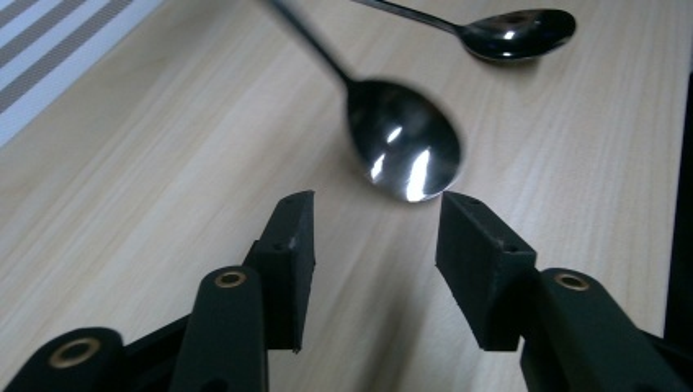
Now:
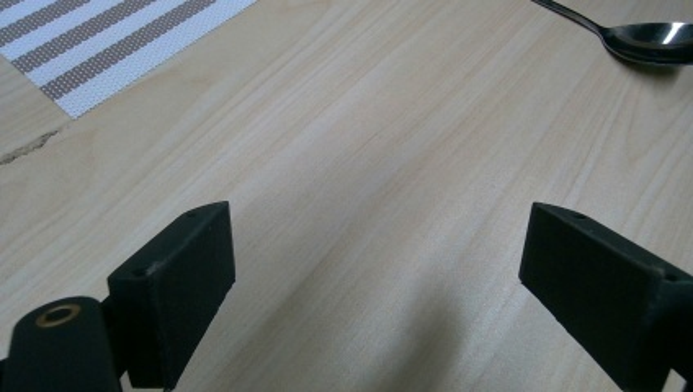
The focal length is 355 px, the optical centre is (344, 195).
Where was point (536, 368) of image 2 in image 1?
out of view
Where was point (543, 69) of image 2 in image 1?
hidden
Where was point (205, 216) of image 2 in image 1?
on the gripper
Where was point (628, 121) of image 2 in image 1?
[494, 126]
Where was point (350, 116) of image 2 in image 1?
[192, 192]
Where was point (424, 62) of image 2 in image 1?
[271, 108]
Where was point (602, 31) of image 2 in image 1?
[459, 31]
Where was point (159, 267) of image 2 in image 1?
on the gripper
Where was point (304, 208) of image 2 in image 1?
[145, 316]
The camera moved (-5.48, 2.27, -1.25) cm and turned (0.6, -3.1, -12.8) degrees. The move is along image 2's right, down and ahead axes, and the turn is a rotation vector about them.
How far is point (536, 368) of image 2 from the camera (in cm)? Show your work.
In image 1: out of view, so can't triangulate
Depth by eye ≈ 11.7 cm
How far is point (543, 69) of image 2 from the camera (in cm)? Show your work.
In image 1: hidden, so can't triangulate
Depth by eye ≈ 17.9 cm
